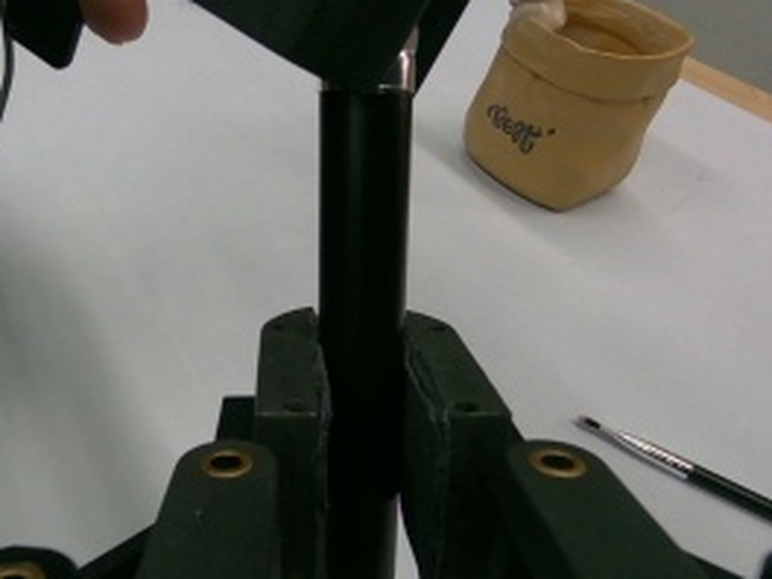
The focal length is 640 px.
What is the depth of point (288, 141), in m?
0.34
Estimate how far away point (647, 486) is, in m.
0.20
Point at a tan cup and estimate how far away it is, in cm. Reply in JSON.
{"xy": [580, 80], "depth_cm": 26.6}
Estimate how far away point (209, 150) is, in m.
0.33
